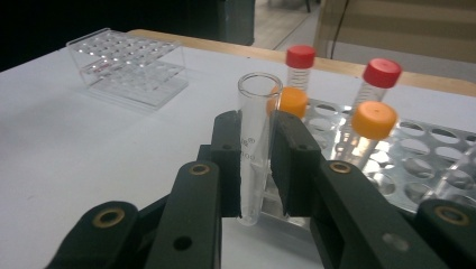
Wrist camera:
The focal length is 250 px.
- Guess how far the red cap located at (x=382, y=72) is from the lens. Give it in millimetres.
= 150
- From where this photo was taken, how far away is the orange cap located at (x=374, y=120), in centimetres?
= 12
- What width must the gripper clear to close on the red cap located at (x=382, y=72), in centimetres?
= 2
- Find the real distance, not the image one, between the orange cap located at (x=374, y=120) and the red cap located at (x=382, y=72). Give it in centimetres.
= 5
